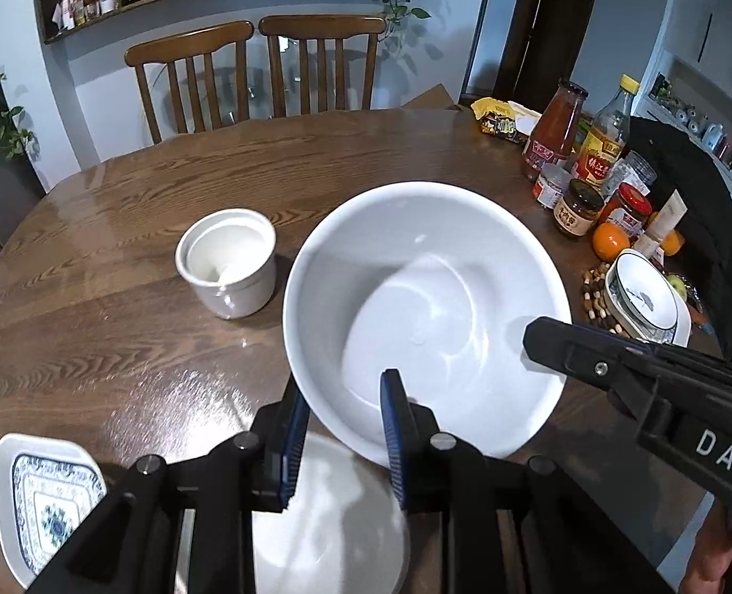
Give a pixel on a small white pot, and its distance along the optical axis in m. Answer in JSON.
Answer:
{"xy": [228, 261], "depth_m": 0.284}

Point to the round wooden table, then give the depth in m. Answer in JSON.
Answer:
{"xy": [135, 343], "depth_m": 0.248}

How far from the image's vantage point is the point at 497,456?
101 mm

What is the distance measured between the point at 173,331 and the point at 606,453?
1.416 feet

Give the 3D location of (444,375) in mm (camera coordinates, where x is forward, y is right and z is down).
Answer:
(151, 38, 38)

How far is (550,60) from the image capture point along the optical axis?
81.92 inches

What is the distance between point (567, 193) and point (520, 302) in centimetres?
33.5

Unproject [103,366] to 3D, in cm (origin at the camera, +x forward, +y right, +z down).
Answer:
(22.9, -24.4, 6.5)

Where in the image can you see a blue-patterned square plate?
[45, 507]

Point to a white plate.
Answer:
[328,529]

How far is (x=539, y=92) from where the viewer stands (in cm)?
240.3

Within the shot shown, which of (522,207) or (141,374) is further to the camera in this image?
(522,207)

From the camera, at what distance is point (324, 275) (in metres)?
0.131

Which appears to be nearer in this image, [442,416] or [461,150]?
[442,416]

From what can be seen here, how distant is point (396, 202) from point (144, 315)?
0.269m

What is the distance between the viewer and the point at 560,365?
106mm

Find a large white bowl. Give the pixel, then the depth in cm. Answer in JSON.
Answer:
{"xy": [423, 317], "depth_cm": 16.0}

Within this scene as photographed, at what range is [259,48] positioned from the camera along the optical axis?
91.1 cm

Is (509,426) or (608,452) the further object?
(608,452)

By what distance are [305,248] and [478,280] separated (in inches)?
3.52

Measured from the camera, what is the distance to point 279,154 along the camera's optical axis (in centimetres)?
43.5

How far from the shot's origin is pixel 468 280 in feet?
0.531
